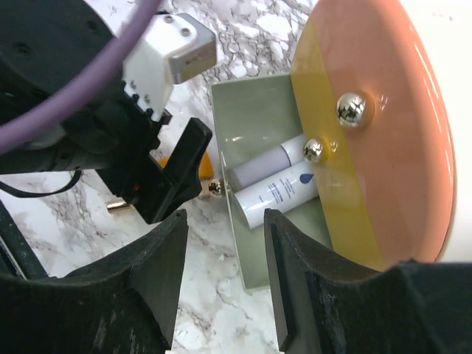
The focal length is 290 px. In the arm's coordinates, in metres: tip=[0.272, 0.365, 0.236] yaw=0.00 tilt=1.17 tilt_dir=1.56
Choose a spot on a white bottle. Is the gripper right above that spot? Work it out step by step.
White bottle: at (290, 187)
Spot straight below the gripper: (229, 247)
Gap right in the image ≈ 0.066 m
Gap up in the image ≈ 0.057 m
Image right, in the arm's axes = (cos(yaw), sin(yaw)) = (cos(0.00), sin(0.00)) = (1.000, 0.000)
Image up, in the arm's axes = (-sin(yaw), cos(yaw)) = (0.000, 1.000)
Move = gap right · image right + gap up · image up = 0.066 · (1.000, 0.000) + 0.057 · (0.000, 1.000) = (0.066, 0.057) m
New position = tip + move = (0.272, 0.365) + (0.066, 0.057) = (0.338, 0.422) m
Distance to move = √(0.066² + 0.057²) = 0.087 m
Lined up (within 0.02 m)? 0.087 ≥ 0.02, so no
